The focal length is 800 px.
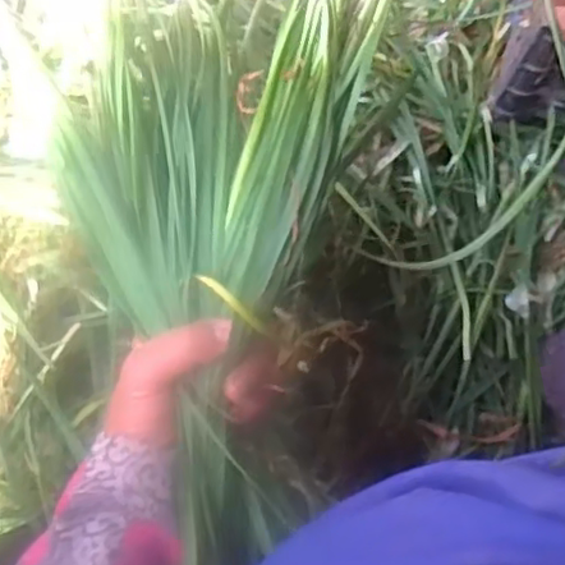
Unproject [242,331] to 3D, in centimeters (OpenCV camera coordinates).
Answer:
(-2.1, 2.6, 42.2)

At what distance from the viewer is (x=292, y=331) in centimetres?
62.0

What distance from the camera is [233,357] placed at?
0.425 metres

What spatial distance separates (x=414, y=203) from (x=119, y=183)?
380 millimetres

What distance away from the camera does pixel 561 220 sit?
0.776 meters

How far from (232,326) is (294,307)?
20.7cm

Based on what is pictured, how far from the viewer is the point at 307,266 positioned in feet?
2.109

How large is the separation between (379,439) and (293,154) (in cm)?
34.5

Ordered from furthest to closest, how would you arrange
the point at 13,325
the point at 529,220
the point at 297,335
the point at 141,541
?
the point at 529,220 > the point at 297,335 > the point at 13,325 > the point at 141,541

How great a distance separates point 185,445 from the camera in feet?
1.412

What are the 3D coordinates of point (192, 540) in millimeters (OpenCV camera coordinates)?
(-48, 136, 421)

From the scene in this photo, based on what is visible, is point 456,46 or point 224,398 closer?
point 224,398

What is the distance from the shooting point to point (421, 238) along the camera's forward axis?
2.442 ft

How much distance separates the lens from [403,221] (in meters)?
0.744

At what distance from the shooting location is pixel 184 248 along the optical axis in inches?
17.22

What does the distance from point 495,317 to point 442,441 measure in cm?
12.1

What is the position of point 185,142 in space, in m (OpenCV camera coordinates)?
(-0.054, -0.078, 0.444)

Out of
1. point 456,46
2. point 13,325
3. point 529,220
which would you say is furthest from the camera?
point 456,46

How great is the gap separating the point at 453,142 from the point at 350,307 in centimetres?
21.8

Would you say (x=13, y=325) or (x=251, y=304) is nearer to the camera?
(x=251, y=304)

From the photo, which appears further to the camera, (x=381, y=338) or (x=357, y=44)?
(x=381, y=338)

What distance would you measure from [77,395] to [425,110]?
43.9cm

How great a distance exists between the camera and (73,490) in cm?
42.9
